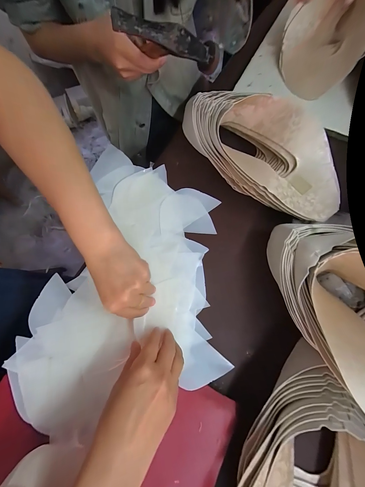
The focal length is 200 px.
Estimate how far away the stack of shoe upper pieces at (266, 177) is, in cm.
35.3
